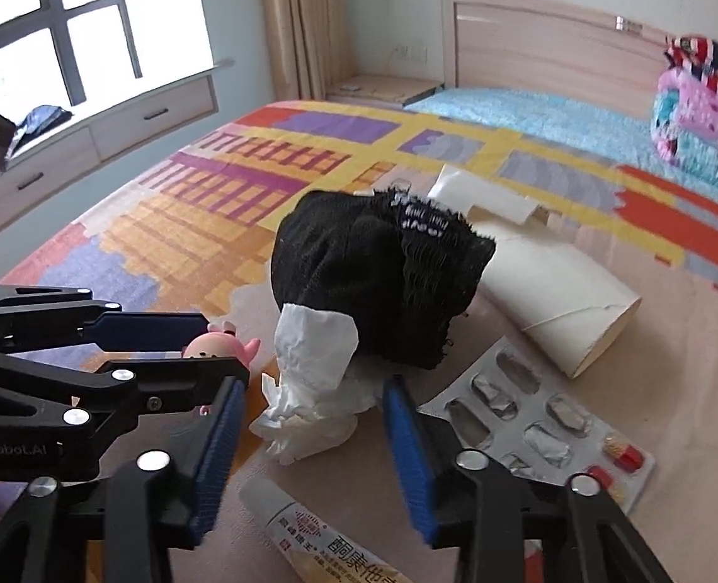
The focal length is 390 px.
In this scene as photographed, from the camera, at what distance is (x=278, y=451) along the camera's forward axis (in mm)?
122

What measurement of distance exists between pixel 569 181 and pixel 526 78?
1.646 meters

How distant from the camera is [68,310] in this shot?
0.434ft

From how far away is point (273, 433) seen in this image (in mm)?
120

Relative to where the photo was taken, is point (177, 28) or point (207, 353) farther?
point (177, 28)

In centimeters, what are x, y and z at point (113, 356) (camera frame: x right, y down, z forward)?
(-12.9, 3.5, 17.3)

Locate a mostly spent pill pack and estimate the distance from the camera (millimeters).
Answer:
[529,427], 133 millimeters

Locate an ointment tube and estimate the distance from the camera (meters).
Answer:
[353, 571], 0.100 meters

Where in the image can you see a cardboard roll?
[561, 307]

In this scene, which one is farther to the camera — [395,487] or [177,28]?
[177,28]

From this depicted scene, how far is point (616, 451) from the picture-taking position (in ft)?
0.380

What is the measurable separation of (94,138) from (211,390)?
1398 millimetres

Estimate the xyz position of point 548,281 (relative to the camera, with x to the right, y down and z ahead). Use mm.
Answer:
(82, -5, 153)

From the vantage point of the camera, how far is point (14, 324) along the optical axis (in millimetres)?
112

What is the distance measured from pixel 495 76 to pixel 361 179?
173.1 cm

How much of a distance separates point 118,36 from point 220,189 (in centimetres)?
204.8

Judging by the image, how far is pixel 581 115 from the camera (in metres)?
1.269

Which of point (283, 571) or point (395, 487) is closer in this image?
point (283, 571)

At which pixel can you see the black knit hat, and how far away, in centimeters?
[378,279], 11.7 centimeters

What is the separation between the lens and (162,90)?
1215mm

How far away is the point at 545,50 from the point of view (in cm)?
134.4

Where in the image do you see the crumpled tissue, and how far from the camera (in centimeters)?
(312,383), 11.2 centimeters
